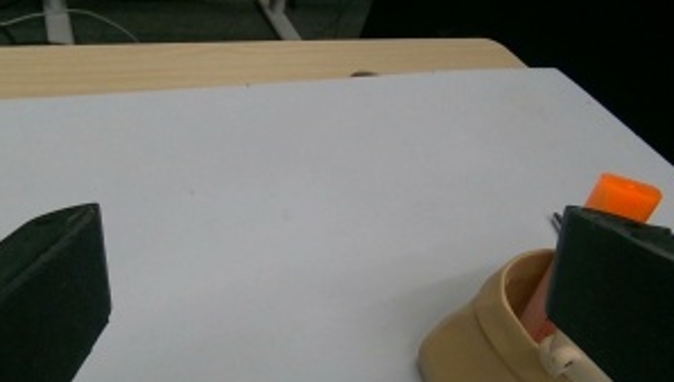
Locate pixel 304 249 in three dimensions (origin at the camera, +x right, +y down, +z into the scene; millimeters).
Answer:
(-21, 38, 310)

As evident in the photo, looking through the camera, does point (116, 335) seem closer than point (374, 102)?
Yes

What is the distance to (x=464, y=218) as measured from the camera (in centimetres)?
37.6

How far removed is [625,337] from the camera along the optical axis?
0.082m

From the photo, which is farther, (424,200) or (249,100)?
(249,100)

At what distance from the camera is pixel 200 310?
0.854 feet

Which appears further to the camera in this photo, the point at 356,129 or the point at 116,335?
the point at 356,129

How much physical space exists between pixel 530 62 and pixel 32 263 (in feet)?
3.982

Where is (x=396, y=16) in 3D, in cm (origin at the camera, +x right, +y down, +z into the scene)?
(16.8, -49.8, 146.1)

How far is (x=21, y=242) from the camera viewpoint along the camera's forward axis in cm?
7.0

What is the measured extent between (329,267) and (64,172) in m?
0.177

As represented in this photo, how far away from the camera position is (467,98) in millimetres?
501

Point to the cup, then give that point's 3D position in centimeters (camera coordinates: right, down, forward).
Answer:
[491,376], at (7.1, 8.5, 22.7)

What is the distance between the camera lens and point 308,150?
1.246 ft

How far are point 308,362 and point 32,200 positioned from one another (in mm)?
188

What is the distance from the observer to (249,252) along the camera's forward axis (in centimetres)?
29.7

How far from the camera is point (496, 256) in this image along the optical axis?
0.356 m

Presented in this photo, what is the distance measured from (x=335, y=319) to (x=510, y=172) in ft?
0.752
